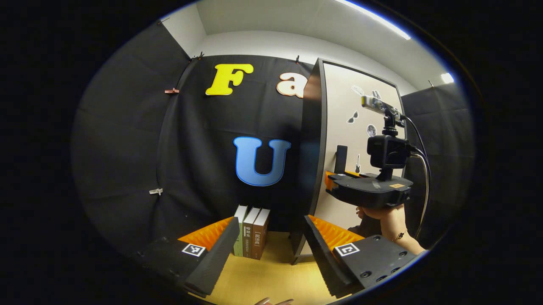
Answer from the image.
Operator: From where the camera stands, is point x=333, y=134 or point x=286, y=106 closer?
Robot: Point x=333, y=134.
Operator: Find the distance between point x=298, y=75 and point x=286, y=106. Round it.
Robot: 36 cm.
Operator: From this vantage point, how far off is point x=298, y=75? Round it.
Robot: 87 cm.
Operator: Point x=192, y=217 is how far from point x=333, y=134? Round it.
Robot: 103 cm.
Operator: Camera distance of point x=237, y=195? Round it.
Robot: 81 cm.
